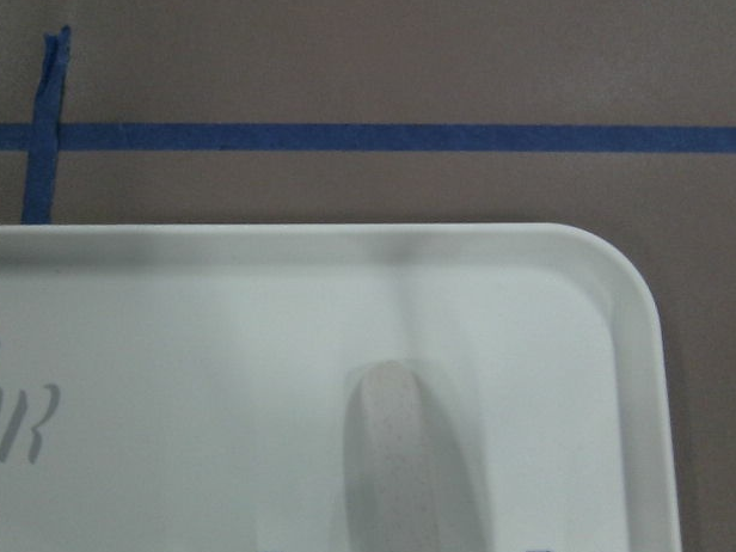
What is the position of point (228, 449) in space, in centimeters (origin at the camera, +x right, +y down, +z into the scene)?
(-4.2, 5.3, 16.8)

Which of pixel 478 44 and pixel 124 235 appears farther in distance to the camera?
pixel 478 44

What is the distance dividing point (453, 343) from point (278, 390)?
56mm

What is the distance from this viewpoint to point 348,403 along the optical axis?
17.1 centimetres

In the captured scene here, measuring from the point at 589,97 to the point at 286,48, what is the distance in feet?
0.349

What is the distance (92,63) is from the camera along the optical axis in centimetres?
19.1

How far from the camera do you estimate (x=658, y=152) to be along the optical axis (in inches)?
7.44

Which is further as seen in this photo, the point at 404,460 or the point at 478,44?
the point at 478,44

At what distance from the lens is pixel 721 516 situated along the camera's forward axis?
0.169 m

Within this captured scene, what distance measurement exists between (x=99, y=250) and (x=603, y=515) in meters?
0.174

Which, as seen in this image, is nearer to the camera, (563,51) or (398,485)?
(398,485)

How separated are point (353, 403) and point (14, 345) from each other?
10.7 cm

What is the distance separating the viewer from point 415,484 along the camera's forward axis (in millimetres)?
167

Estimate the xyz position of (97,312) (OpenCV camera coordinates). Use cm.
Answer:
(-8.5, 1.2, 17.5)

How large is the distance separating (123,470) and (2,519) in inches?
1.49

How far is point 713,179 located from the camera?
0.615ft

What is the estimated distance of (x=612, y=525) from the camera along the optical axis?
6.56 inches

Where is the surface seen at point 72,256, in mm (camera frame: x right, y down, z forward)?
(-93, -6, 174)

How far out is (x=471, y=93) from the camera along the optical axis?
0.191 metres

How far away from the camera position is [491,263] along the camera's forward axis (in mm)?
178

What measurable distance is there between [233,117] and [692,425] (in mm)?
179
